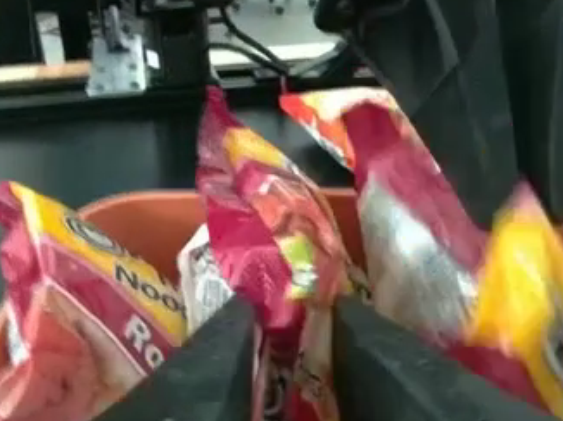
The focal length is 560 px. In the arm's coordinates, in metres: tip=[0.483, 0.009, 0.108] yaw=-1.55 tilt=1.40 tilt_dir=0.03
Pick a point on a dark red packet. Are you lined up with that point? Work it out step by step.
Dark red packet: pixel (280, 252)
Where the gripper would land if it went straight down: (293, 318)
Offset right in the picture ≈ -0.002 m
Offset up in the picture ≈ 0.006 m
Picture right, in the arm's axes = (cos(yaw), sin(yaw)) = (cos(-1.55), sin(-1.55)) = (0.021, -1.000)
Picture up, in the arm's axes = (-sin(yaw), cos(yaw)) = (1.000, 0.021)
Move = offset right × picture right + offset up × picture up = -0.002 × (0.021, -1.000) + 0.006 × (1.000, 0.021) = (0.006, 0.002) m
Goal = tip + move = (0.483, 0.009) + (0.006, 0.002) = (0.489, 0.011) m
Length of the move = √(0.006² + 0.002²) = 0.006 m
Lined up (within 0.02 m)? 0.006 < 0.02, so yes
